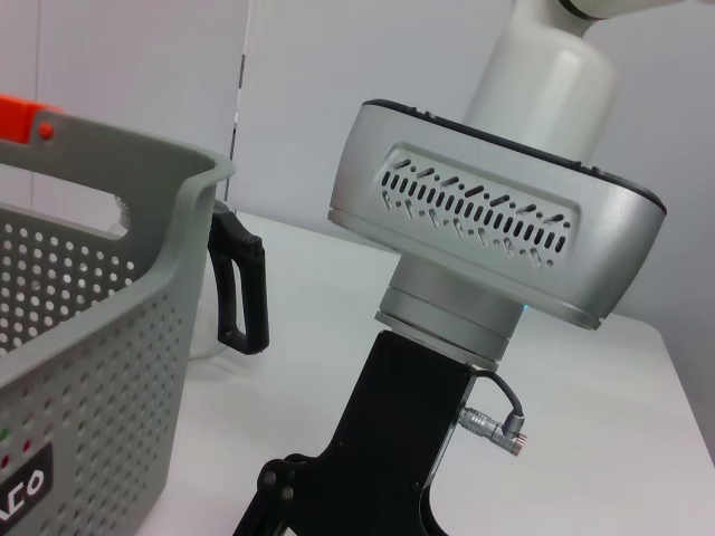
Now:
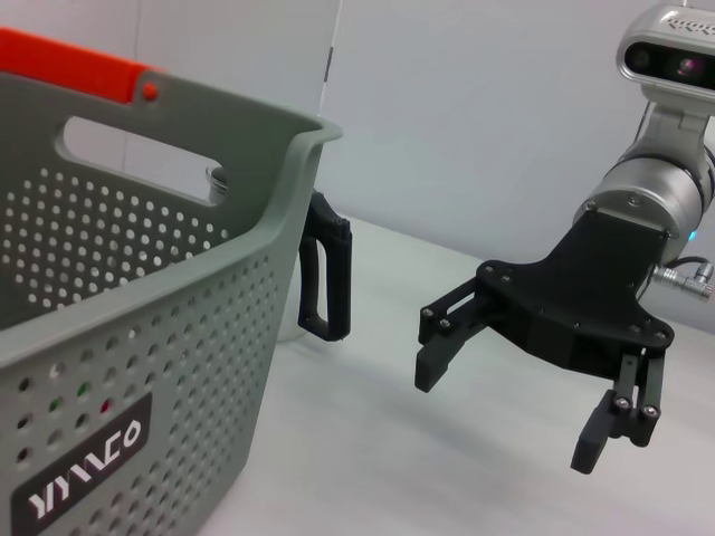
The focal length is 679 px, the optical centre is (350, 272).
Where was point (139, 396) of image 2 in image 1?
[38, 448]
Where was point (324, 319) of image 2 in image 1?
[243, 333]
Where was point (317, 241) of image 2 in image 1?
[231, 259]
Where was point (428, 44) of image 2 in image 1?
[338, 49]
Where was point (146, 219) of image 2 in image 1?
[52, 254]
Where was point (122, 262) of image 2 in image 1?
[31, 297]
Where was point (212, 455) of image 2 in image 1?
[125, 486]
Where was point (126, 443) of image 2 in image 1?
[30, 492]
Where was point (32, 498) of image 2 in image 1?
out of view
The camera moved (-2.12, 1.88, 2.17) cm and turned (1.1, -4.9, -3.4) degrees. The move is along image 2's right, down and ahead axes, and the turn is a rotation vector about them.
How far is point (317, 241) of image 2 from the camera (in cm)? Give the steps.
Same point in image 1: (231, 259)
Lens distortion: small
Corrected for the turn = (231, 259) rotated by (-1.1, 4.9, 3.4) degrees = (291, 267)
Disparity in x = 291 - 317 = -26 px
Pixels from centre = 291 - 350 = -59 px
Depth = (focal length × move right - pixels from centre × move ahead) / disparity = (679 × (-2.12) - (-59) × 2.17) / (-26) = (-1439.48 - (-128.03)) / (-26) = -1311.45 / (-26) = 50.4 cm
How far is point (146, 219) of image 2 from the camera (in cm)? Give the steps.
Same point in image 1: (52, 254)
Lens distortion: small
Corrected for the turn = (52, 254) rotated by (-1.1, 4.9, 3.4) degrees = (120, 252)
Disparity in y = 252 - 219 = 33 px
Pixels from centre = 252 - 272 = -20 px
Depth = (focal length × move down - pixels from centre × move ahead) / disparity = (679 × 1.88 - (-20) × 2.17) / 33 = (1276.52 - (-43.4)) / 33 = 1319.92 / 33 = 40.0 cm
